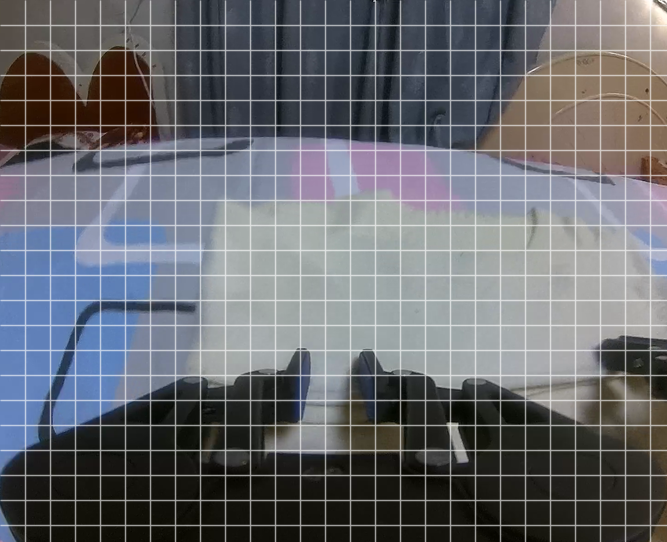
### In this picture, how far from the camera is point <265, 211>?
~25.6 centimeters.

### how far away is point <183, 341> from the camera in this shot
~17.4 centimeters.

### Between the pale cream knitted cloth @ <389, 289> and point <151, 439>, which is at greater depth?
The pale cream knitted cloth @ <389, 289>.

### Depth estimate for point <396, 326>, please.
~18.2 centimeters.

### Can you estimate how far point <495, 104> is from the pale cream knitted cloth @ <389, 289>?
~116.4 centimeters.

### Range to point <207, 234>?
~24.6 centimeters.

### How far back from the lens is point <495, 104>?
~102.7 centimeters.

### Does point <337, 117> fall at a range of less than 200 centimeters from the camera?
Yes.

